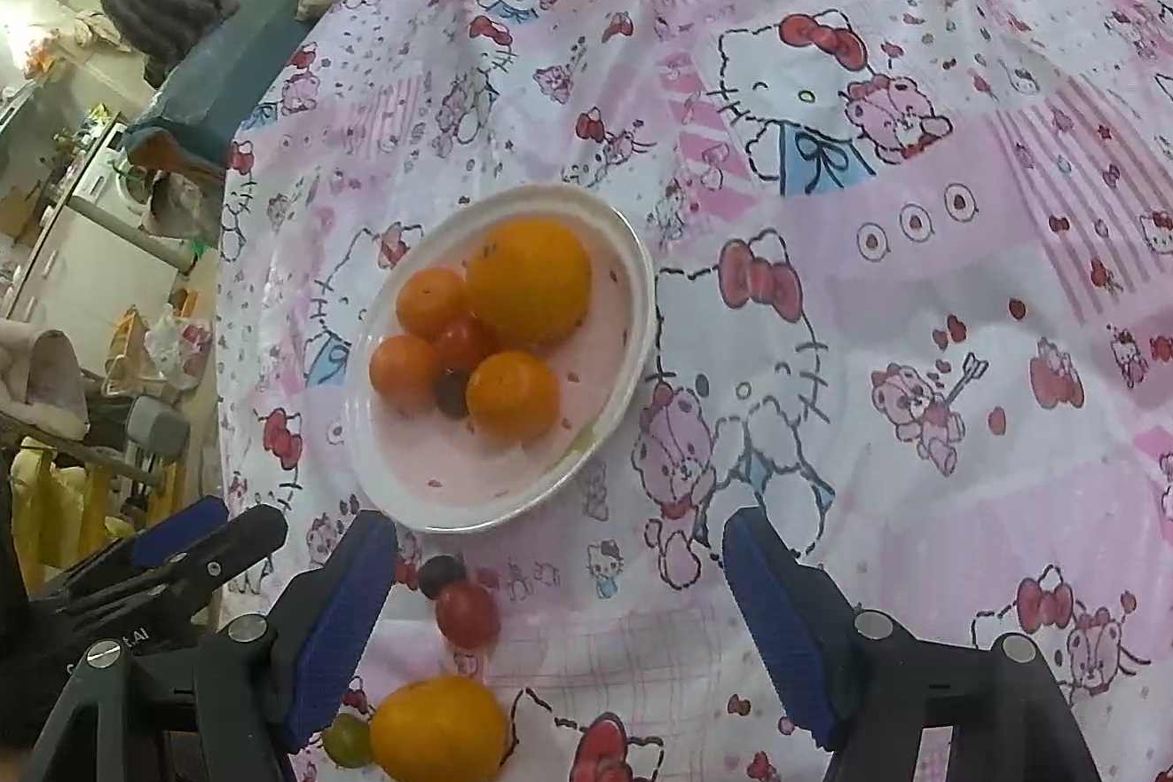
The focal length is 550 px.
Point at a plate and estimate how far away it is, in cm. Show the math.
Pixel: (436, 476)
Endpoints: (367, 497), (624, 218)
Apparent span = √((624 − 367)² + (497 − 218)²) = 379 px
Physical span ≈ 19.5 cm
Depth = focal length × physical span ÷ apparent span = 550 × 19.5 ÷ 379 = 28.3 cm
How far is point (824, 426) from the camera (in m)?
0.194
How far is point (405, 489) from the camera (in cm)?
27.4
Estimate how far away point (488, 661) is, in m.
0.232
